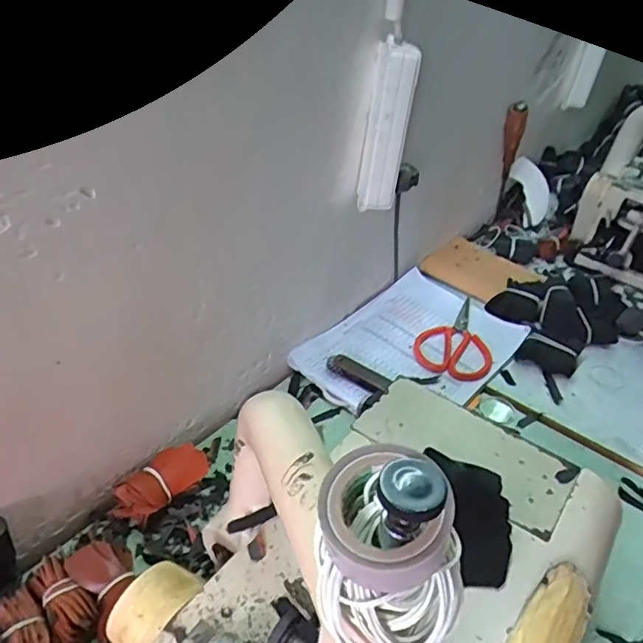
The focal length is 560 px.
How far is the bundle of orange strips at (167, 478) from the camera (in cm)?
57.1
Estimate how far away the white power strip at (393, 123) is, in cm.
60.5
